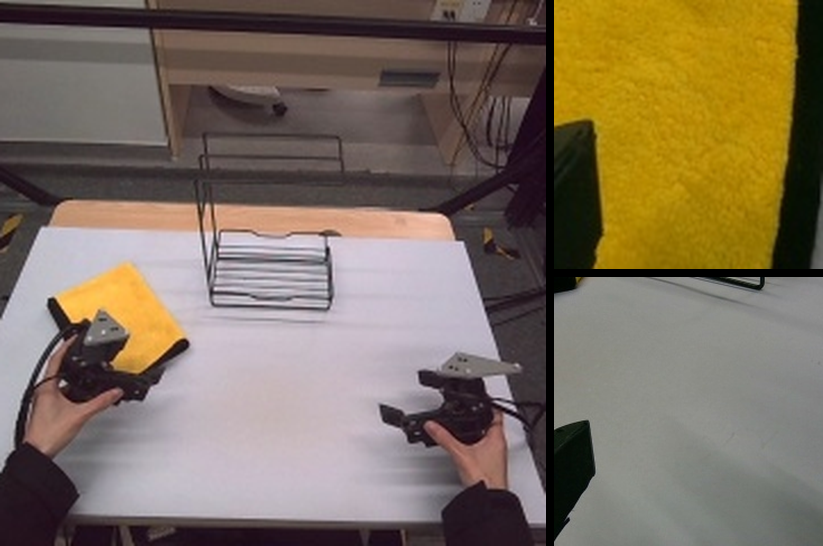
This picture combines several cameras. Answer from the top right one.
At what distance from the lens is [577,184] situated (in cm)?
8.9

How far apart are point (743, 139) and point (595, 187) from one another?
0.179 ft

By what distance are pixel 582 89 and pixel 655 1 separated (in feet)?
0.114

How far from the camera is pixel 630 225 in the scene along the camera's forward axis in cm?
13.5

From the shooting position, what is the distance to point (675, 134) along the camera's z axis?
145 millimetres

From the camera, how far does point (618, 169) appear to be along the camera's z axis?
143 mm

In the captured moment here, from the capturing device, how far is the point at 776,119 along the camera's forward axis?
0.466ft

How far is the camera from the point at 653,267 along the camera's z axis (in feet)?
0.429

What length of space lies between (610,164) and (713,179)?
0.028 metres

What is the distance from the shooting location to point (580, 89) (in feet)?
0.509

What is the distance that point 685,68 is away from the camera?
153 mm

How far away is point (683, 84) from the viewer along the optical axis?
0.151m

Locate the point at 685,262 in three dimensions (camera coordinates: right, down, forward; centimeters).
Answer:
(0.0, 3.0, 13.1)

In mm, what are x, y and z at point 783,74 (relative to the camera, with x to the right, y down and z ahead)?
(26, -16, 147)

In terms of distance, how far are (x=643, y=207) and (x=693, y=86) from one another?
3.6cm

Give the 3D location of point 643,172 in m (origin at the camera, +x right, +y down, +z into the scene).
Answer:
(-0.011, 0.010, 0.141)

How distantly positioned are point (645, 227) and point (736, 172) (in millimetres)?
26
